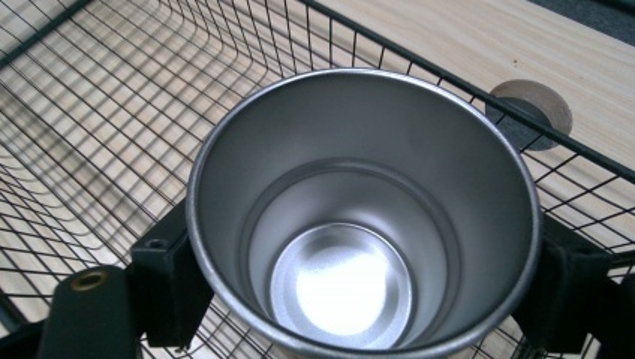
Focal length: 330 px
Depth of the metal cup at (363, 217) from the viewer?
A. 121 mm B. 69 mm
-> A
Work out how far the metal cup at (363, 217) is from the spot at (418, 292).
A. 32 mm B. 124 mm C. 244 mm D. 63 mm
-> A
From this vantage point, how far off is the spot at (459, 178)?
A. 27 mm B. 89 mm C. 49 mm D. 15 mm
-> B
